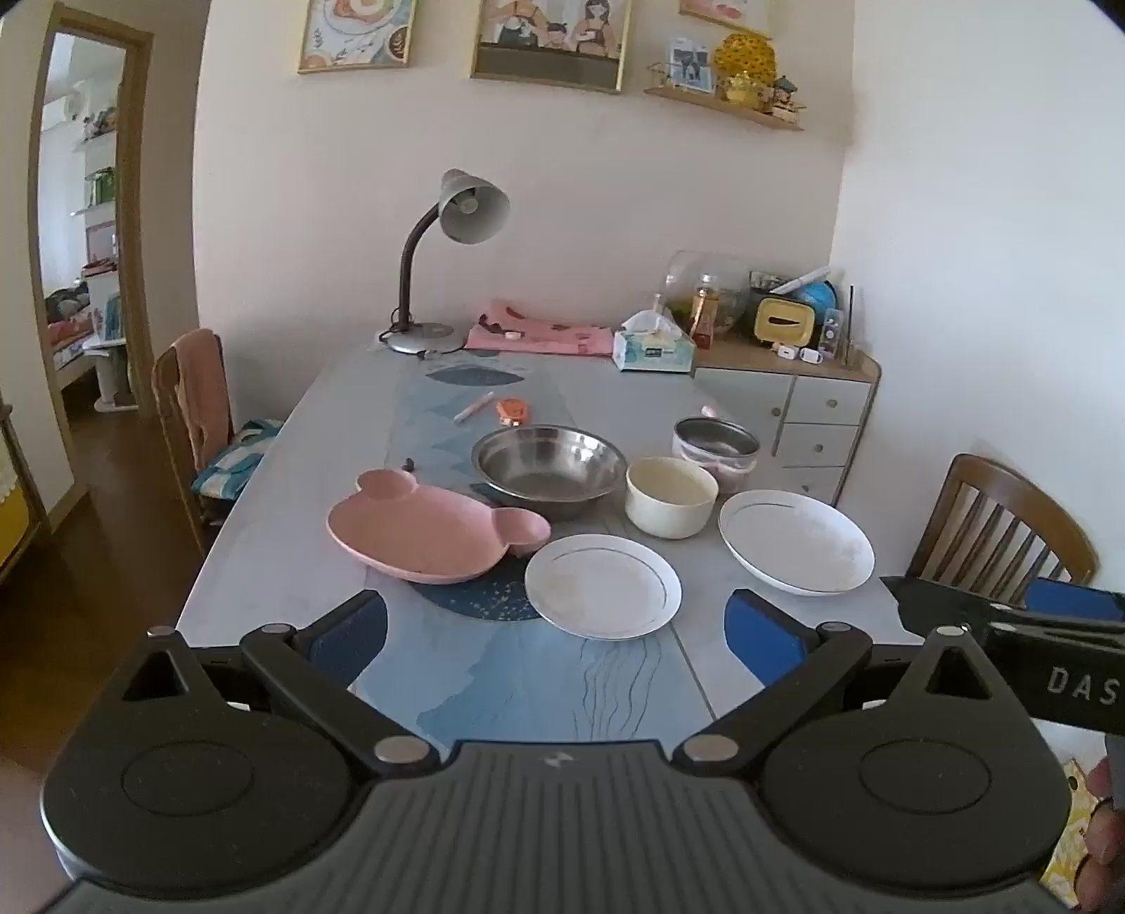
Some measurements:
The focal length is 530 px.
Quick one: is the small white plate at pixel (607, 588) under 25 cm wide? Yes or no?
yes

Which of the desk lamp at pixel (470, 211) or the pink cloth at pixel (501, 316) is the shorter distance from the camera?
the desk lamp

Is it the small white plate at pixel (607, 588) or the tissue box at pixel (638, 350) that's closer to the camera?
the small white plate

